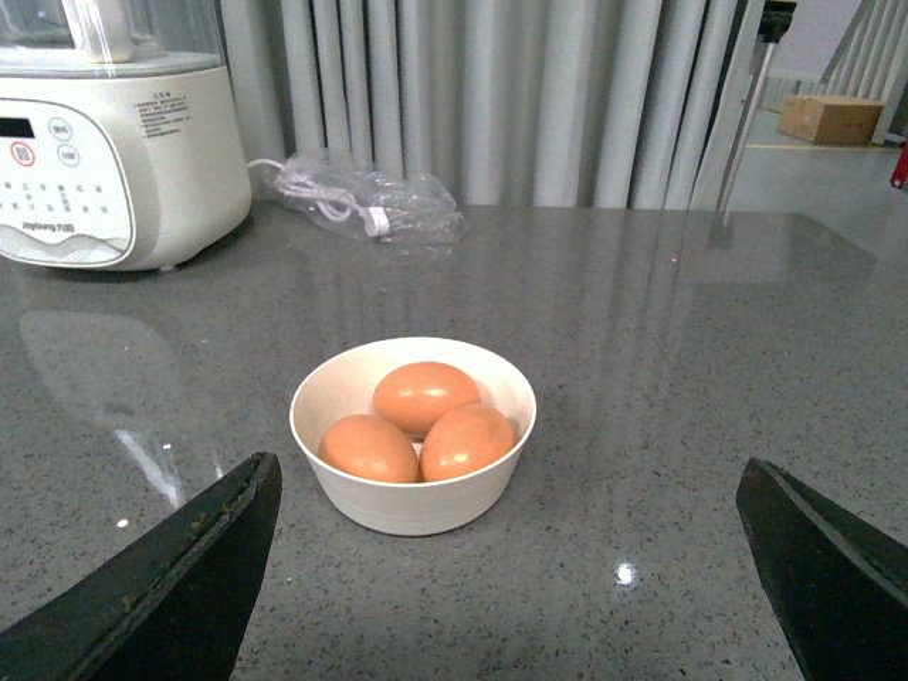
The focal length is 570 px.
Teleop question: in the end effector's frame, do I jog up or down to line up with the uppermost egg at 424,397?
Down
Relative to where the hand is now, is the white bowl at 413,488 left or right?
Left
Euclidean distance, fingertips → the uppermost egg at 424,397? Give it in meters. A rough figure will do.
0.19 m
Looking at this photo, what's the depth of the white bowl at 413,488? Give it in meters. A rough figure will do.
0.23 m
